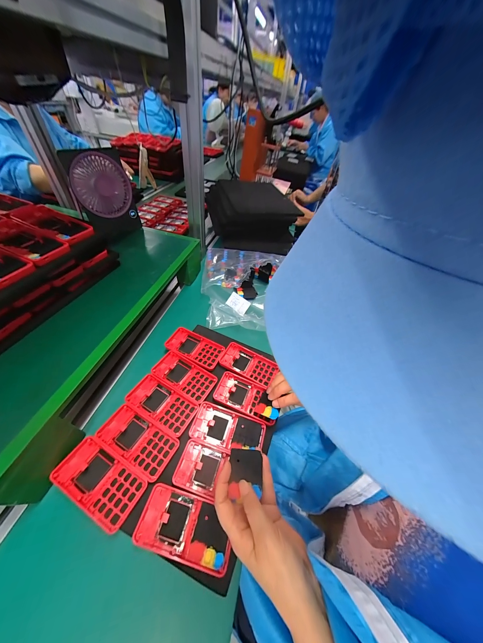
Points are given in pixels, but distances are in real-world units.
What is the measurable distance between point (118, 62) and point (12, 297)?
52.1 cm

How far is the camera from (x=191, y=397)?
1.263 feet

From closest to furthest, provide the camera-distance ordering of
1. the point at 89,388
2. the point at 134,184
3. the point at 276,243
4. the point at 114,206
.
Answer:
the point at 89,388, the point at 114,206, the point at 276,243, the point at 134,184

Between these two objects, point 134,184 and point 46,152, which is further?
point 134,184

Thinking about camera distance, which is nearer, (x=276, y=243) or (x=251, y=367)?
(x=251, y=367)

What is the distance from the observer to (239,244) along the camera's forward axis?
756mm

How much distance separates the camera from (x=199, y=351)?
0.455 meters

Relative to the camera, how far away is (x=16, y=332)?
335mm

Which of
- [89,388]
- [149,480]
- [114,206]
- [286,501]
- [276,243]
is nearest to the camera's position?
[149,480]

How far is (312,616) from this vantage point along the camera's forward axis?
191 millimetres

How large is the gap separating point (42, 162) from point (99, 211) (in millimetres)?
344

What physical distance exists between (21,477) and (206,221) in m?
1.031

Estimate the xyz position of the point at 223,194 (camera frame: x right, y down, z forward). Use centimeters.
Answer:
(-8.7, -60.7, 97.3)

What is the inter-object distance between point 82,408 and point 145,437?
0.129 meters

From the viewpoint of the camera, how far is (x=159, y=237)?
0.606 meters

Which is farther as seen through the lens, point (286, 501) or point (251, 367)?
point (251, 367)

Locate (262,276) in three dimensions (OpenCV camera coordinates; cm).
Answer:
(6.7, -14.4, 66.0)

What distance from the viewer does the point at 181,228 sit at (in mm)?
840

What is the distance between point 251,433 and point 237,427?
2.6cm

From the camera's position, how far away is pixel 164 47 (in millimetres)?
383

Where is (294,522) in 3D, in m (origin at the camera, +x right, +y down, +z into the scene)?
(0.080, 0.305, 0.310)

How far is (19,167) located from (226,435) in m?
1.164

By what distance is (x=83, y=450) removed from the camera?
1.017 feet
